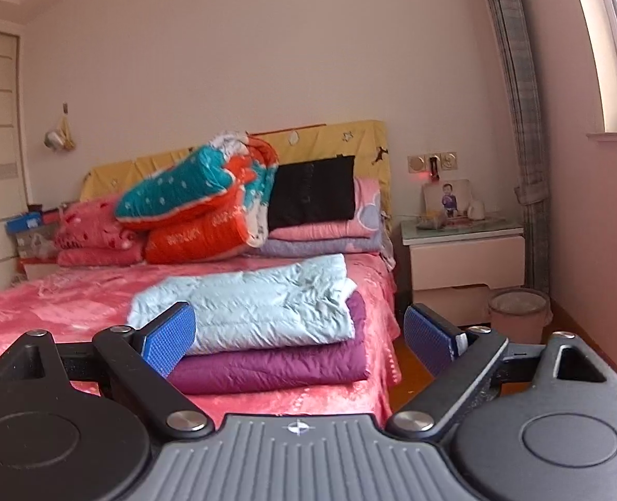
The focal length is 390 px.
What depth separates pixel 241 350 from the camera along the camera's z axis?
0.66 m

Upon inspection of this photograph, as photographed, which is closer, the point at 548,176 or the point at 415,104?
the point at 548,176

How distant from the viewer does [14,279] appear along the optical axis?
2.34m

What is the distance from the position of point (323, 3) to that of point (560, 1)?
3.993ft

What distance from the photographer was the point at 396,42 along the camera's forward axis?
171.2cm

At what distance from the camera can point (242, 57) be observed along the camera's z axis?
6.279ft

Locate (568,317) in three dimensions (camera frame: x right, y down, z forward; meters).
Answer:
(1.172, 0.322, 1.441)

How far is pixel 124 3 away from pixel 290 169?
5.695ft

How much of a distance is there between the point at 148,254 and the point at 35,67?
6.964 ft

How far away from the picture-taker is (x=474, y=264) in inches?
59.45

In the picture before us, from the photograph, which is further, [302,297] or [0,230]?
[0,230]

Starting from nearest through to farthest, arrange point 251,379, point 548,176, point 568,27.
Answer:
point 251,379 < point 568,27 < point 548,176

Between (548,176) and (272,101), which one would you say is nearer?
(548,176)

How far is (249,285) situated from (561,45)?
1424mm

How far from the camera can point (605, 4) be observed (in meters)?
0.81

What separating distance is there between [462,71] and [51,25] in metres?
2.96

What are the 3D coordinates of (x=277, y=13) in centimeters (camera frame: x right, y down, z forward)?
(-17.2, -127.8, 180.5)

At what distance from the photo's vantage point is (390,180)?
190.0 cm

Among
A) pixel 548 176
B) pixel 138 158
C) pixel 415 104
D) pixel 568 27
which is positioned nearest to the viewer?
pixel 568 27

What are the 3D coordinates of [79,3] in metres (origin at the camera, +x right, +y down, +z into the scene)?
(-1.704, -1.787, 2.040)

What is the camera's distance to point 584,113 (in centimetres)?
107.8

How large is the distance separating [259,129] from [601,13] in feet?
5.66

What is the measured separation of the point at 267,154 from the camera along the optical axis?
175.1cm
